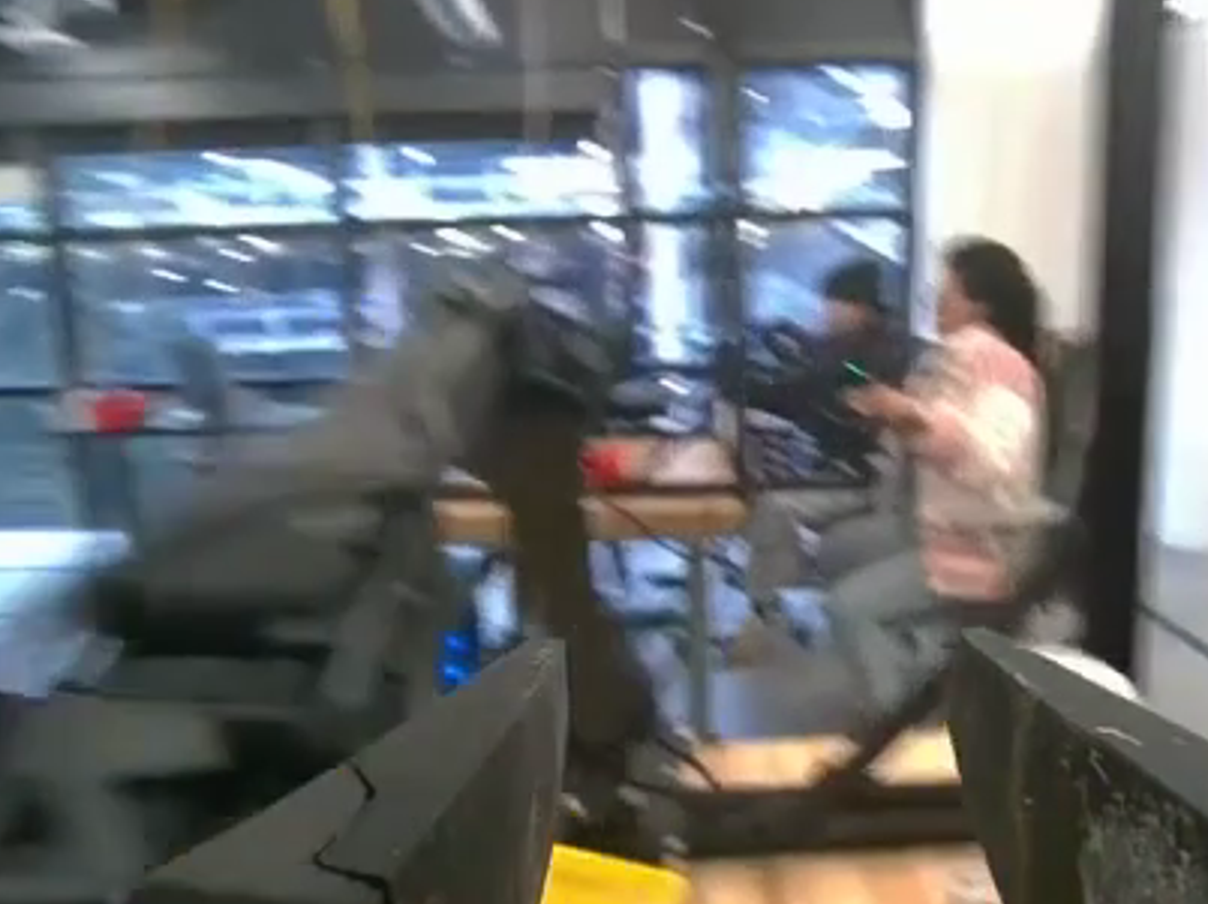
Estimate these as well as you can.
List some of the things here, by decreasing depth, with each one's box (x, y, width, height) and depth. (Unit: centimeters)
- red object: [90, 390, 57, 42], 437.8 cm
- wooden desk: [439, 438, 309, 109], 209.2 cm

